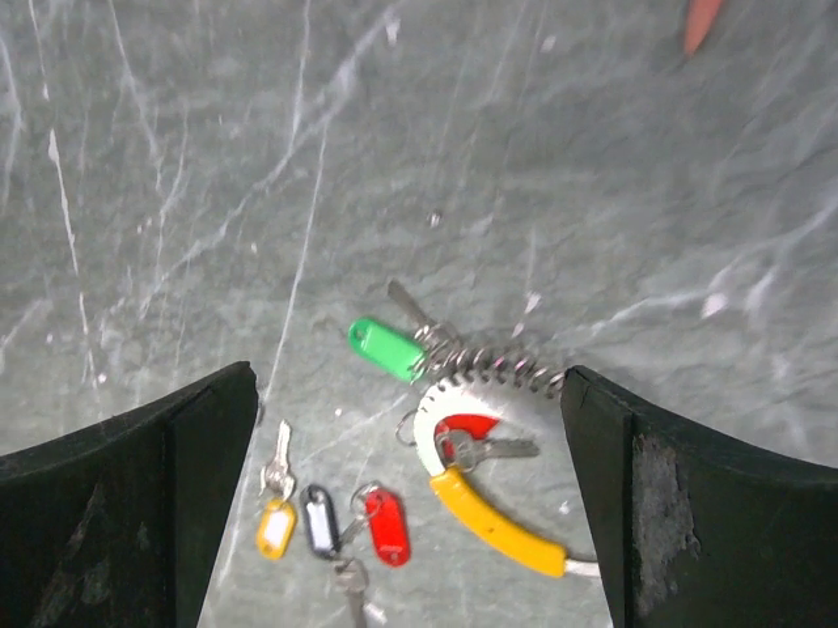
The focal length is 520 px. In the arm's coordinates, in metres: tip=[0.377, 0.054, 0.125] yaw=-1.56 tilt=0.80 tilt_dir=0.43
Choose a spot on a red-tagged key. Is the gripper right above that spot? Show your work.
Red-tagged key: at (388, 523)
Where the gripper would land: (511, 309)
Offset right in the picture: about -0.067 m
Offset up in the picture: about -0.132 m
Picture right, in the arm's axes = (cos(yaw), sin(yaw)) = (cos(-1.56), sin(-1.56)) = (0.011, -1.000)
Picture up, in the arm's axes = (-sin(yaw), cos(yaw)) = (1.000, 0.011)
Move = offset right * picture right + offset up * picture up = -0.067 * (0.011, -1.000) + (-0.132) * (1.000, 0.011) = (-0.133, 0.066) m
New position = tip + move = (0.377, 0.054) + (-0.133, 0.066) = (0.244, 0.120) m
Distance to move = sqrt((-0.133)^2 + 0.066^2) = 0.148 m
Lined up (within 0.02 m)? 0.148 >= 0.02, so no
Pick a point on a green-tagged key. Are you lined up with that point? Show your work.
Green-tagged key: at (394, 352)
Where the gripper would land: (511, 309)
Offset right in the picture: about -0.061 m
Offset up in the picture: about -0.028 m
Picture right, in the arm's axes = (cos(yaw), sin(yaw)) = (cos(-1.56), sin(-1.56)) = (0.011, -1.000)
Picture up, in the arm's axes = (-sin(yaw), cos(yaw)) = (1.000, 0.011)
Move = offset right * picture right + offset up * picture up = -0.061 * (0.011, -1.000) + (-0.028) * (1.000, 0.011) = (-0.029, 0.061) m
New position = tip + move = (0.377, 0.054) + (-0.029, 0.061) = (0.348, 0.115) m
Distance to move = sqrt((-0.029)^2 + 0.061^2) = 0.068 m
Lined up (within 0.02 m)? 0.068 >= 0.02, so no
